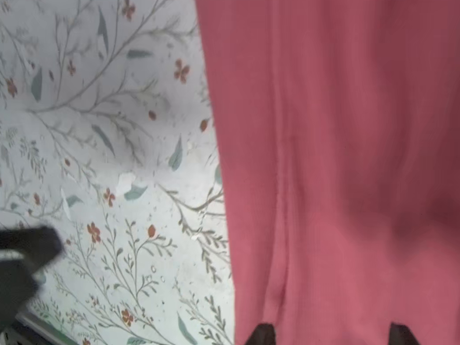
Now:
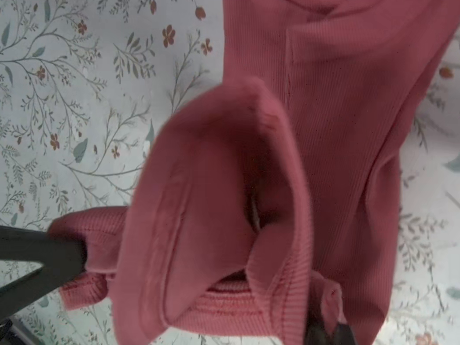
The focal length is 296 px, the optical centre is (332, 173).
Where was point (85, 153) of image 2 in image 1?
[43, 86]
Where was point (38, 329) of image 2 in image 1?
[42, 311]
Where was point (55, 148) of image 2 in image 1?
[14, 94]
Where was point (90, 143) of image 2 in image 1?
[44, 70]
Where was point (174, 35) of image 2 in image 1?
out of view
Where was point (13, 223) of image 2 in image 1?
out of view
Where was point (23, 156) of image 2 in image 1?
out of view
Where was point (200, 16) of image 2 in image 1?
out of view
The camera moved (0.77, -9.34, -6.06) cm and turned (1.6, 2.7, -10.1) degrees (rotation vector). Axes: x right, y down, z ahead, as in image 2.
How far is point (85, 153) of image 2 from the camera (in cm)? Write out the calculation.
In image 1: (43, 86)
Lens distortion: small, but non-square pixels can throw off triangulation
Estimated depth ≈ 31.9 cm
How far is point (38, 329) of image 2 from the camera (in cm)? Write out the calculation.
In image 1: (42, 311)
Lens distortion: small, but non-square pixels can throw off triangulation
Estimated depth ≈ 38.5 cm
